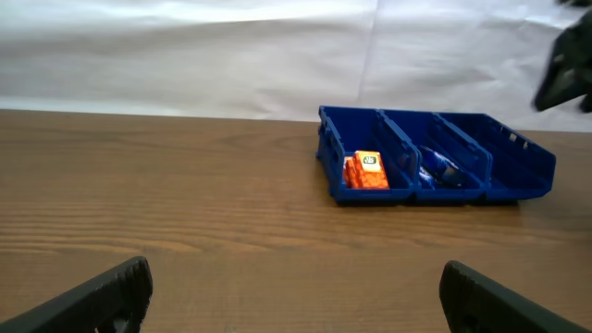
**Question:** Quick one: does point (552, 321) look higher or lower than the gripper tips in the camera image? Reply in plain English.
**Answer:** In the camera image, point (552, 321) appears lower than the gripper tips.

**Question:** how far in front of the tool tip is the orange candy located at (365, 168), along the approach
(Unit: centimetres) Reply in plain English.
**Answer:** 29.1 cm or so.

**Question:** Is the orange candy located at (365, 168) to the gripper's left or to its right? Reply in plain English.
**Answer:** Right, no doubt.

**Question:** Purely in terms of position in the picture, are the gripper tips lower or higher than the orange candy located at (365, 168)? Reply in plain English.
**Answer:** In the picture, the gripper tips appear lower than the orange candy located at (365, 168).

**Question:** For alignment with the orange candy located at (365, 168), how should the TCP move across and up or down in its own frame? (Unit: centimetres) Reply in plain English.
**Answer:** Move 8.2 cm right and 10.6 cm down.

